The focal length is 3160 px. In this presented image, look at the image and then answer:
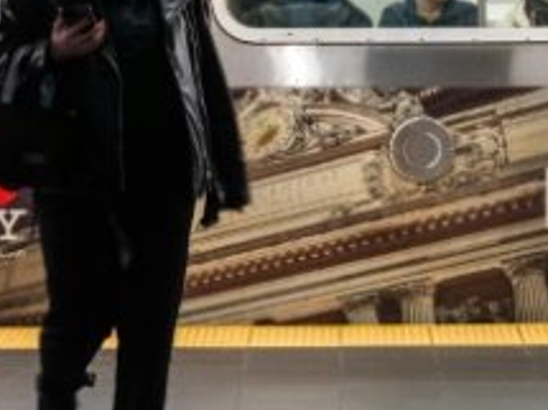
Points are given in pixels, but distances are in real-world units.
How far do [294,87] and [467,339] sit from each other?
1.07 m

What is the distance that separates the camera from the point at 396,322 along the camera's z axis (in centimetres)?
1112

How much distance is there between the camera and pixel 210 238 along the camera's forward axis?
1100 cm

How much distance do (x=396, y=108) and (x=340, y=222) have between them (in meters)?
0.44

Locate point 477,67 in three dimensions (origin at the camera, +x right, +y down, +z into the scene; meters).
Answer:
(0.71, -0.48, 10.98)

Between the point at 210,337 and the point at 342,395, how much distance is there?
138cm

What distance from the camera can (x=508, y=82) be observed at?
11.0 metres

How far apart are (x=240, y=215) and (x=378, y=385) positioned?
1.39 m

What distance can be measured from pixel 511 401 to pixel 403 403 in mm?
323

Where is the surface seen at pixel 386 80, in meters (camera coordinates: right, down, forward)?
(0.39, -0.43, 10.95)

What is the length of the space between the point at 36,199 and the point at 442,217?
343 centimetres

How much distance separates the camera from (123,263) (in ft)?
25.4

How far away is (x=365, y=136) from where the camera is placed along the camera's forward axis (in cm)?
1097

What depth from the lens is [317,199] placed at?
11.0m

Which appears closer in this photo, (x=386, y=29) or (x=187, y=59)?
(x=187, y=59)

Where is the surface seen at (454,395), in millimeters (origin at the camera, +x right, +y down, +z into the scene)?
(548, 579, 9558)

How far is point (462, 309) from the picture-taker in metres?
11.1

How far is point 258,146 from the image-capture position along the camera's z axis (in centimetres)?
1094

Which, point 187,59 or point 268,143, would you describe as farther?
point 268,143

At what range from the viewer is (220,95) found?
307 inches
